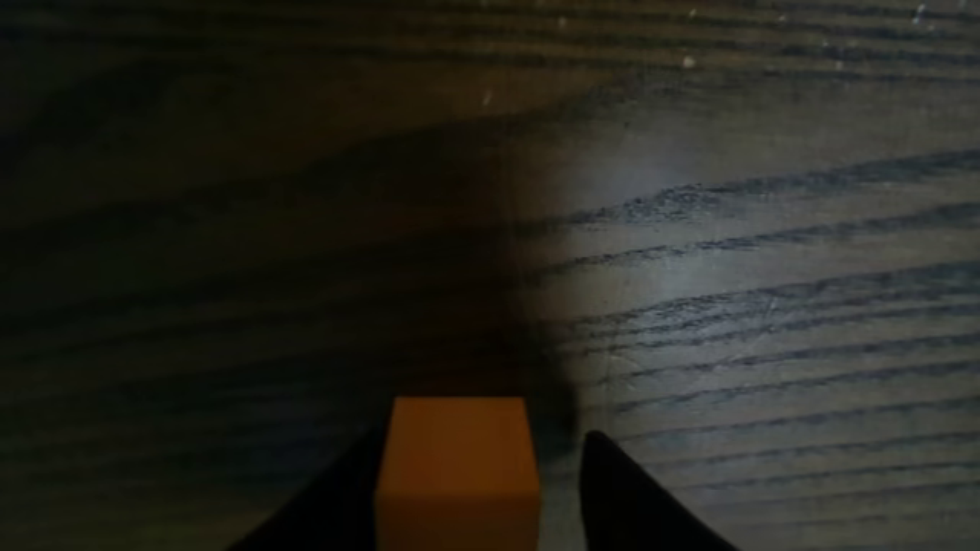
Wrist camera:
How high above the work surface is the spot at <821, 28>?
Approx. 0.0 centimetres.
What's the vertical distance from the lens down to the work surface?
Approx. 8.6 centimetres.
